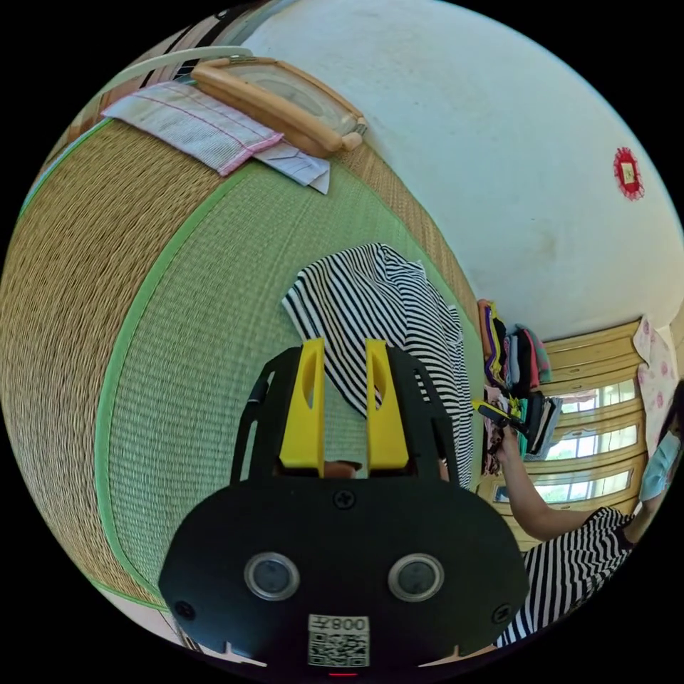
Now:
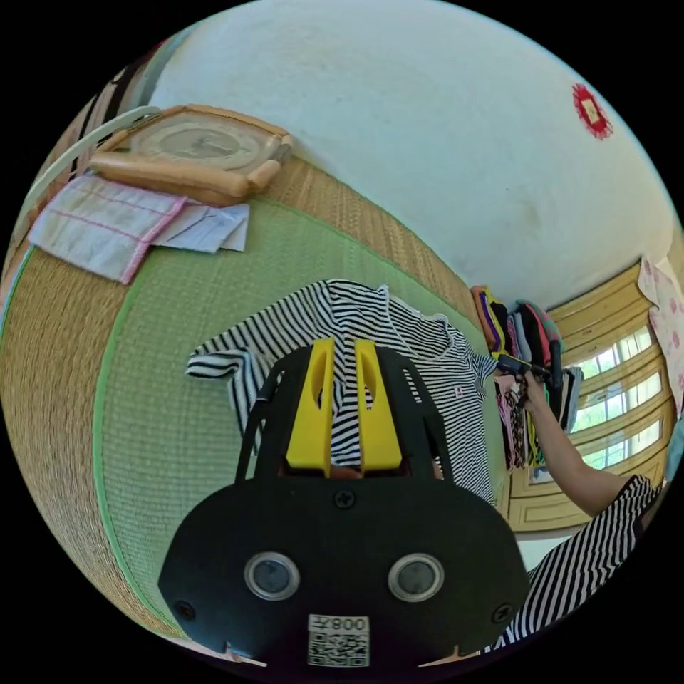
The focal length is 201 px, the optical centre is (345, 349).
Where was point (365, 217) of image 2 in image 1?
[409, 208]
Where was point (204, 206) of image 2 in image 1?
[295, 148]
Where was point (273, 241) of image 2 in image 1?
[347, 198]
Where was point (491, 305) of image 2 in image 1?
[494, 320]
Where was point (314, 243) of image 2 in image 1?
[374, 212]
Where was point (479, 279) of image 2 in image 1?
[488, 294]
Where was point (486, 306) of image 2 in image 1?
[489, 320]
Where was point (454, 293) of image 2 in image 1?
[465, 298]
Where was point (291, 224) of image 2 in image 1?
[359, 191]
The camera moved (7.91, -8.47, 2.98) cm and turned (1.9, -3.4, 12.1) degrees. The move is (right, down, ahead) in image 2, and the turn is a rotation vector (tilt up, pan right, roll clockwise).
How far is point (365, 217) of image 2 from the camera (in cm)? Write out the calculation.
Match in image 1: (409, 208)
Lens distortion: too large to triangulate
Depth ~ 48.4 cm
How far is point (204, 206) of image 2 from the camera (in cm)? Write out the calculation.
Match in image 1: (295, 148)
Lens distortion: too large to triangulate
Depth ~ 21.3 cm
